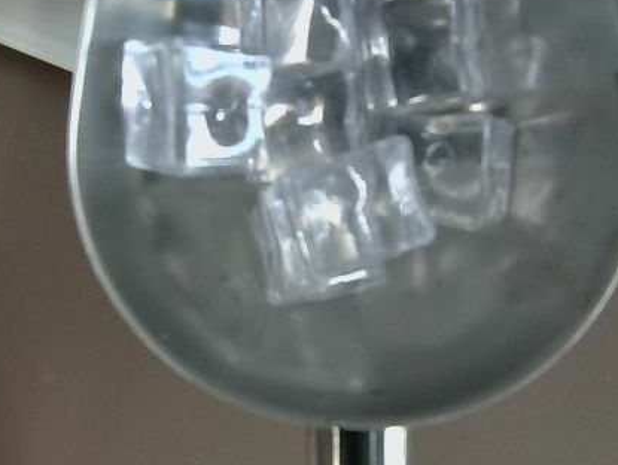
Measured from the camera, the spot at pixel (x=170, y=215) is 12 cm away.
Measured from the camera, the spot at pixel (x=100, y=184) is 11 cm away.
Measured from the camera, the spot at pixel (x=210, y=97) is 12 cm away.
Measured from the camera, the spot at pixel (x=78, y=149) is 11 cm away.
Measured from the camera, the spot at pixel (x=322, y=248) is 12 cm away.
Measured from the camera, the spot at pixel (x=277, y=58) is 13 cm away.
